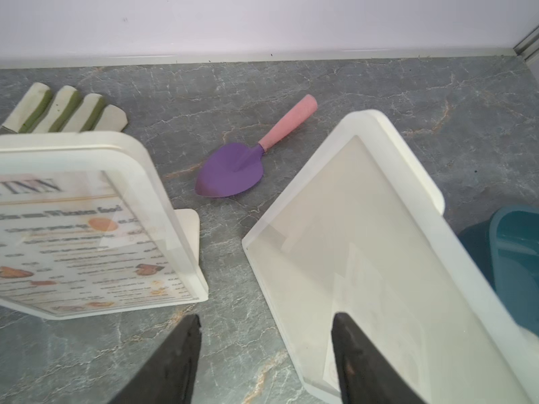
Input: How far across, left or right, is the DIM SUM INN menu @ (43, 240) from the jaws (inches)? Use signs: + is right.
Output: -5
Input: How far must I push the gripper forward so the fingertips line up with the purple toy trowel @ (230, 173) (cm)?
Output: 24
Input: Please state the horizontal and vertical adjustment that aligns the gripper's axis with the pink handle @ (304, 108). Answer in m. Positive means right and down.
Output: 0.06, -0.05
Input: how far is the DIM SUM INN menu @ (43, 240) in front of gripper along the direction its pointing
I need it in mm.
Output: 45
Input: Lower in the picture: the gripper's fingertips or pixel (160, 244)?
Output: the gripper's fingertips
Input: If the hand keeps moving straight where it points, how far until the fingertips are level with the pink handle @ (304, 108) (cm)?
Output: 29
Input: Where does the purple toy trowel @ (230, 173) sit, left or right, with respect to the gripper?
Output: left
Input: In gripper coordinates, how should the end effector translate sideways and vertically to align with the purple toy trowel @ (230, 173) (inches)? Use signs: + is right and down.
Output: -2, 1
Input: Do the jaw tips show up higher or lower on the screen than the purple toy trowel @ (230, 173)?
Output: lower
